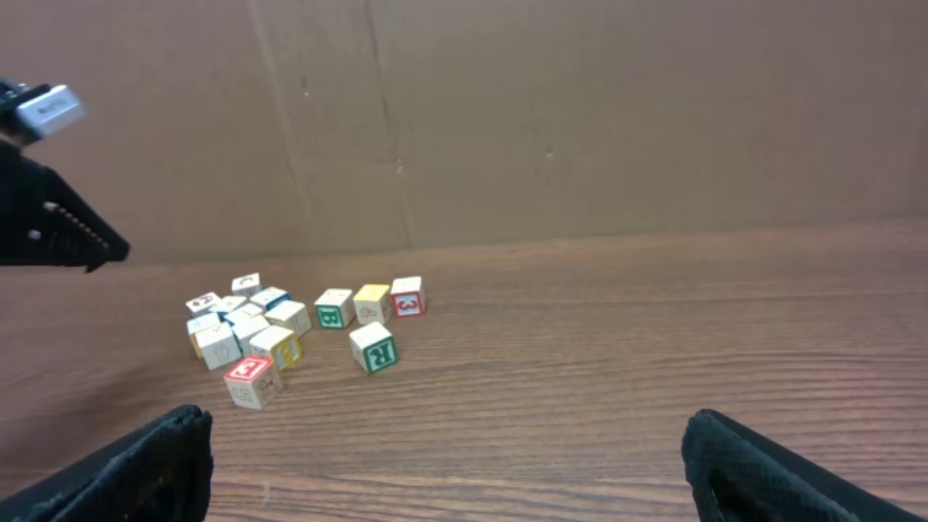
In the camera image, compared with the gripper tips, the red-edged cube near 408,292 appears higher.
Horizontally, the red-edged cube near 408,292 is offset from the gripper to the left.
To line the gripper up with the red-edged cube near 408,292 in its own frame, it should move 5.5 cm to the left and 15.9 cm down.
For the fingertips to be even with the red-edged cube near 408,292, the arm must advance 35.2 cm.
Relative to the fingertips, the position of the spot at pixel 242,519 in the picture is lower.
